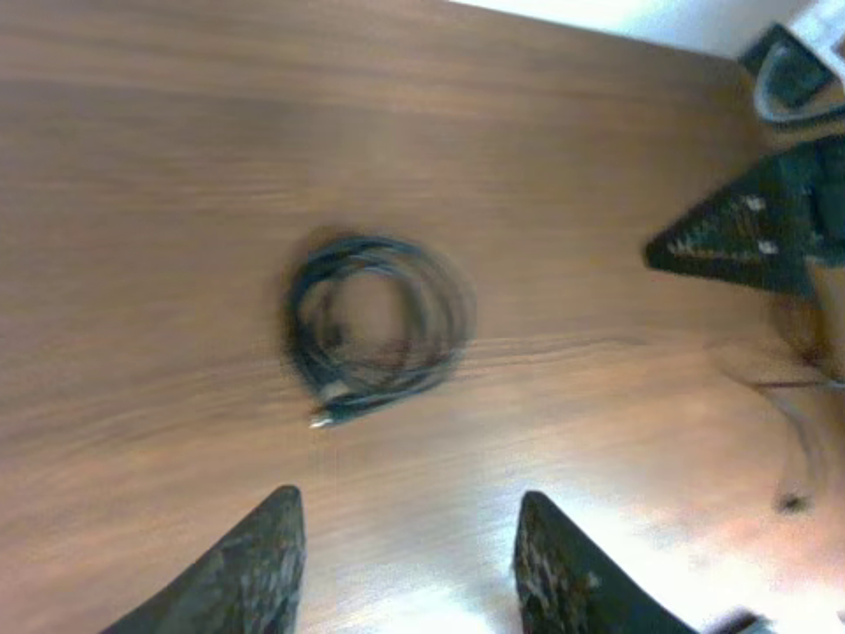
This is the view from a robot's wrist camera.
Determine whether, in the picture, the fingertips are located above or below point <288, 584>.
above

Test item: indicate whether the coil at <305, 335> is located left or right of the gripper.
left

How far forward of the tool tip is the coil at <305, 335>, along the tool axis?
13.6in

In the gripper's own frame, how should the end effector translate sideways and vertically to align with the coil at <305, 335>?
3.8in to the left and 5.8in down

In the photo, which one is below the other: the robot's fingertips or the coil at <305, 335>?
the robot's fingertips

